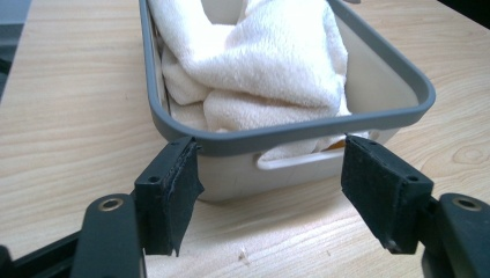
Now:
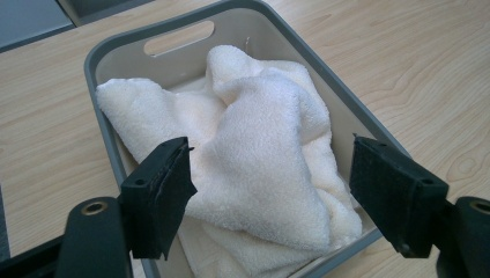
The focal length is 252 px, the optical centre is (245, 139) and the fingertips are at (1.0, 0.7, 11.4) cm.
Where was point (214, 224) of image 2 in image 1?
[223, 83]
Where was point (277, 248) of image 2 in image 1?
[283, 110]
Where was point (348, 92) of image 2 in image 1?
[377, 35]
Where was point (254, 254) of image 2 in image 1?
[257, 112]
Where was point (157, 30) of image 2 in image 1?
out of view
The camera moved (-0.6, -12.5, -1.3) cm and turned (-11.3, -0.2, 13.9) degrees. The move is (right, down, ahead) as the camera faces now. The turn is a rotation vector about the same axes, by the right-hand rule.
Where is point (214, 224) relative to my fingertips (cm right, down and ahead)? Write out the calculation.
Same point in image 1: (223, 83)
Lens distortion: small
With the camera's turn undone = (223, 83) rotated by (11.3, 0.2, -13.9) degrees = (203, 36)
Parallax in y = 36 - 224 = -188 px
Pixels from centre = 36 - 139 = -103 px
Depth = (focal length * move down - pixels from centre * move ahead) / parallax = (252 * (-12.5) - (-103) * (-1.3)) / (-188) = (-3150 - 133.9) / (-188) = -3283.9 / (-188) = 17.5 cm
Right of the camera = (x - centre x) * depth / focal length = (214 - 245) * 17.5 / 252 = -2.2 cm
Down from the camera = (y - centre y) * depth / focal length = (224 - 139) * 17.5 / 252 = 5.9 cm
Offset = (right, down, depth) - fingertips = (-2.2, 5.9, 17.5) - (1.0, 0.7, 11.4) = (-3.2, 5.2, 6.1) cm
Would closing now pinch that exact spot? no
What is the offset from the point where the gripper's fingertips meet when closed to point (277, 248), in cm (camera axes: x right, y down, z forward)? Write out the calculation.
Same point in image 1: (283, 110)
Lens distortion: small
With the camera's turn undone = (283, 110) rotated by (11.3, 0.2, -13.9) degrees = (271, 49)
Parallax in y = 49 - 248 = -199 px
Pixels from centre = 49 - 139 = -90 px
Depth = (focal length * move down - pixels from centre * move ahead) / parallax = (252 * (-12.5) - (-90) * (-1.3)) / (-199) = (-3150 - 117) / (-199) = -3267 / (-199) = 16.4 cm
Right of the camera = (x - centre x) * depth / focal length = (277 - 245) * 16.4 / 252 = 2.1 cm
Down from the camera = (y - centre y) * depth / focal length = (248 - 139) * 16.4 / 252 = 7.1 cm
Offset = (right, down, depth) - fingertips = (2.1, 7.1, 16.4) - (1.0, 0.7, 11.4) = (1.1, 6.4, 5.0) cm
Would closing now pinch that exact spot? no
